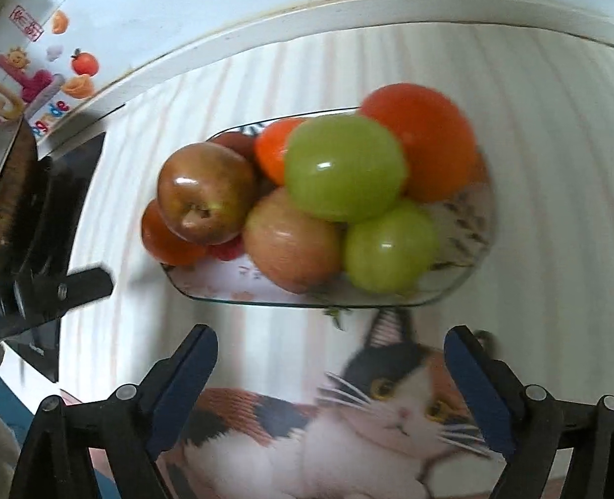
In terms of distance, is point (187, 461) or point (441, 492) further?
point (187, 461)

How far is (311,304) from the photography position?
0.639ft

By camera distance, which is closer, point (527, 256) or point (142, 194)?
point (527, 256)

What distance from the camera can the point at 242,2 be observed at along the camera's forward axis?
283 mm

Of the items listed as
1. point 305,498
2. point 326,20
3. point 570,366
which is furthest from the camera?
point 326,20

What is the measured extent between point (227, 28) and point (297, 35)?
9.7 cm

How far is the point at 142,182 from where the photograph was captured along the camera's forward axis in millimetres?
332

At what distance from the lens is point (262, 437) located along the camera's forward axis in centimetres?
20.4

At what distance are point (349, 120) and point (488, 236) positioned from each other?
11.4cm

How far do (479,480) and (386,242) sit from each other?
187 millimetres

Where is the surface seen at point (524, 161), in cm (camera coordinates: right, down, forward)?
(18.0, -7.4, 20.0)

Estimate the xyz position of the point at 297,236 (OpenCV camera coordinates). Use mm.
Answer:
(-5, -7, 170)

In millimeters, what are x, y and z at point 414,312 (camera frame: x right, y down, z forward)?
(74, 44, 199)

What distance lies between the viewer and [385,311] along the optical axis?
20.5 centimetres

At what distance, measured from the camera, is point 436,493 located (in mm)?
152

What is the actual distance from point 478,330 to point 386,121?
149 mm

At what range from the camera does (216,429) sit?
0.708ft

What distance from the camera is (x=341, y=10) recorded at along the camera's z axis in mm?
283

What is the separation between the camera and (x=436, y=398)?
176 mm

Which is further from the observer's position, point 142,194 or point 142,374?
point 142,194

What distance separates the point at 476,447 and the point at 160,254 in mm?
273

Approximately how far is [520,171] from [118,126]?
1.793ft

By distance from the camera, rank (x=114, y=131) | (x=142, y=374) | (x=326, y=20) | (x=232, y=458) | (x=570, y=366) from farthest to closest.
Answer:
(x=114, y=131) > (x=326, y=20) > (x=142, y=374) > (x=232, y=458) > (x=570, y=366)
